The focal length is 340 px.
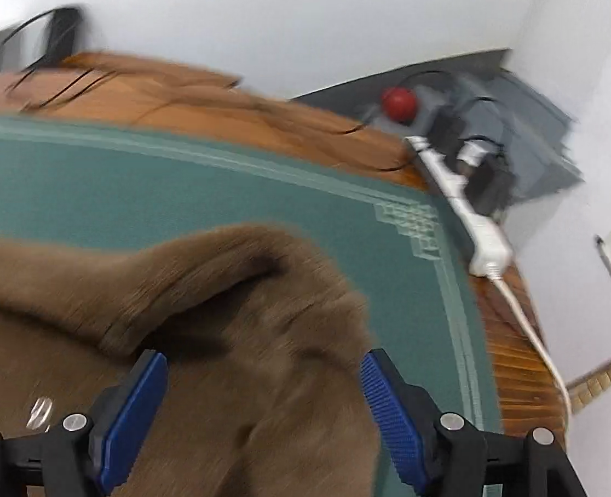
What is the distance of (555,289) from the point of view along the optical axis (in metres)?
1.01

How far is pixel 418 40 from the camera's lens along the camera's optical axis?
1.49 meters

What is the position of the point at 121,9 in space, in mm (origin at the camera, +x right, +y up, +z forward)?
(-930, 1324, 1279)

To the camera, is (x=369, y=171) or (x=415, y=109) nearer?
(x=369, y=171)

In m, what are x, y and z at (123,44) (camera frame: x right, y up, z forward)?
(-0.965, 1.163, 1.426)

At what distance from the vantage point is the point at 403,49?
5.027 feet

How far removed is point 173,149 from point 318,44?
5.054 feet

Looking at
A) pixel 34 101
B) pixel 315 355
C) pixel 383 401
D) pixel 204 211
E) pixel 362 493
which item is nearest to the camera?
pixel 383 401

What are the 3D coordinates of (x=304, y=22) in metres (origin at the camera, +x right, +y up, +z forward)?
(0.028, 1.149, 1.444)

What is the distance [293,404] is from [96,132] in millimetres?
368

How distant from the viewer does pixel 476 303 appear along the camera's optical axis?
31.2 cm

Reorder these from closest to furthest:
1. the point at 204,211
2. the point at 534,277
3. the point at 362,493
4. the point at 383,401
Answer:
the point at 383,401 → the point at 362,493 → the point at 204,211 → the point at 534,277

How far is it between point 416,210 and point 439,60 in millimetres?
1660

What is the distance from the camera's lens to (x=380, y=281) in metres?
0.29

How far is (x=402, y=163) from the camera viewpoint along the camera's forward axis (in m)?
0.48

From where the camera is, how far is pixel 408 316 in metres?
0.27

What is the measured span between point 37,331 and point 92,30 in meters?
2.03

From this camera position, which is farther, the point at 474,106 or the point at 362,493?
the point at 474,106

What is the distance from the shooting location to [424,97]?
159.5cm

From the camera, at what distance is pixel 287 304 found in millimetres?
191

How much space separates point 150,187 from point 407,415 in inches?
11.39

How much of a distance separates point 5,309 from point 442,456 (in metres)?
0.23

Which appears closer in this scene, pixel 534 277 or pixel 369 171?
pixel 369 171
